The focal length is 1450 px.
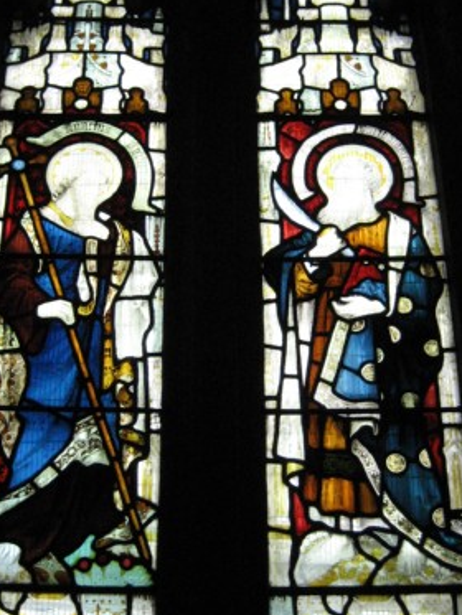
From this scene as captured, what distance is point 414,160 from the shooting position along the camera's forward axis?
16.6 ft

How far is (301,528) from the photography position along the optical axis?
168 inches

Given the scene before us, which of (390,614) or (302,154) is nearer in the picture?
(390,614)

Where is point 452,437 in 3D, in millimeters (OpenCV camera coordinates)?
(676, 397, 4450)

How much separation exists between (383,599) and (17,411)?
124cm

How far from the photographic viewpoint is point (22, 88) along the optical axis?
17.2ft

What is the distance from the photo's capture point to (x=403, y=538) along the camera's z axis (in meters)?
4.28

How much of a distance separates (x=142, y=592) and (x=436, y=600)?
837 mm

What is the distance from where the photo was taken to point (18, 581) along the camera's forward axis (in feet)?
13.7

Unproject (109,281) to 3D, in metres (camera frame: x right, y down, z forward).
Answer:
(-0.40, -0.09, 4.74)

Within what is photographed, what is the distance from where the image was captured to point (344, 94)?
523 centimetres

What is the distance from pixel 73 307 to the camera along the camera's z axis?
4.69m

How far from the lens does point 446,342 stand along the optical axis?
4.65 metres

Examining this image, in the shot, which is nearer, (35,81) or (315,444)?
(315,444)

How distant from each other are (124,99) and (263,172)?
0.60 metres

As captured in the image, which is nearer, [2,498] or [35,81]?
[2,498]

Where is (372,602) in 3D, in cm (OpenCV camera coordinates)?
(40, 84, 417)

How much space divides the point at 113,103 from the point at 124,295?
0.86 metres

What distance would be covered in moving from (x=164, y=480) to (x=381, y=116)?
65.0 inches

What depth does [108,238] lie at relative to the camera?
4.84m

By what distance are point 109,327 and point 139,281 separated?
20cm
